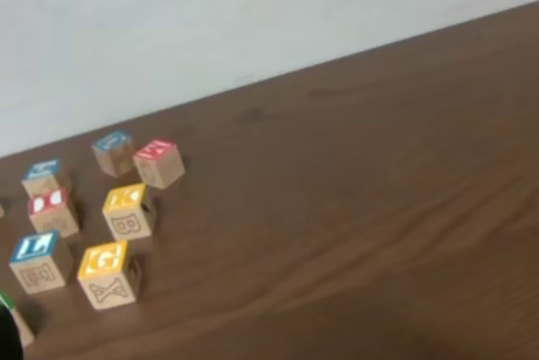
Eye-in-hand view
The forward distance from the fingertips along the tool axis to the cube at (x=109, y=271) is 20.8 centimeters.
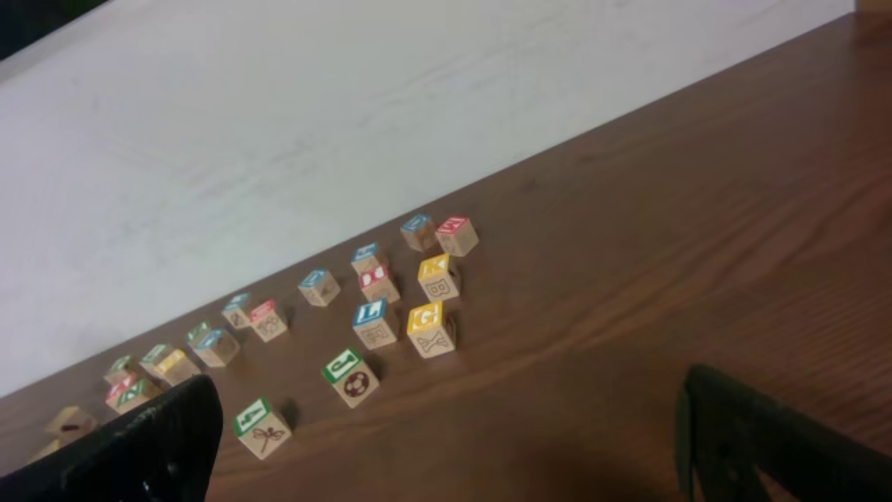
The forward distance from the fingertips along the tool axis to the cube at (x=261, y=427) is 18.7 centimeters.
